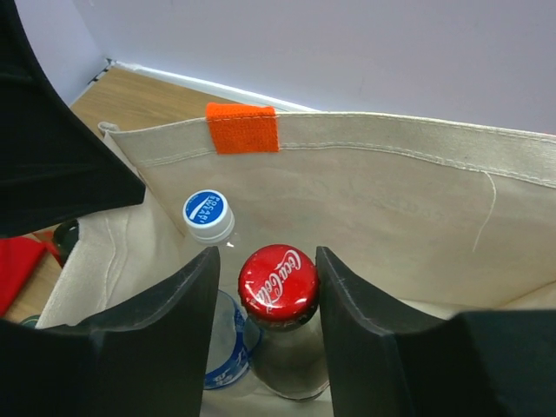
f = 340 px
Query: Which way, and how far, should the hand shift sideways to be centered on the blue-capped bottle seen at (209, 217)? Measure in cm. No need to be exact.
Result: Left: 4 cm.
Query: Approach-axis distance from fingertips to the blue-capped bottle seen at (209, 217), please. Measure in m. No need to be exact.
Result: 0.05 m.
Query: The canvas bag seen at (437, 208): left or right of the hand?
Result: Right.
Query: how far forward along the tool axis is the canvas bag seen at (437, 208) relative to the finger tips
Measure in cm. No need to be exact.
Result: 7 cm.
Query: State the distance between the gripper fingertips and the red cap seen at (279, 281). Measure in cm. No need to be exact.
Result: 3 cm.
